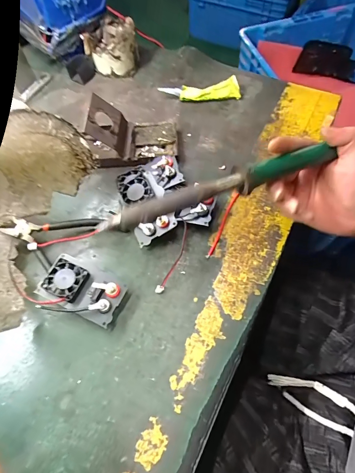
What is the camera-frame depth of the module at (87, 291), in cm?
35.0
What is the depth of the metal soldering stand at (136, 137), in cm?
43.4
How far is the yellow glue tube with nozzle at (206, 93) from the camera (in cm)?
50.5
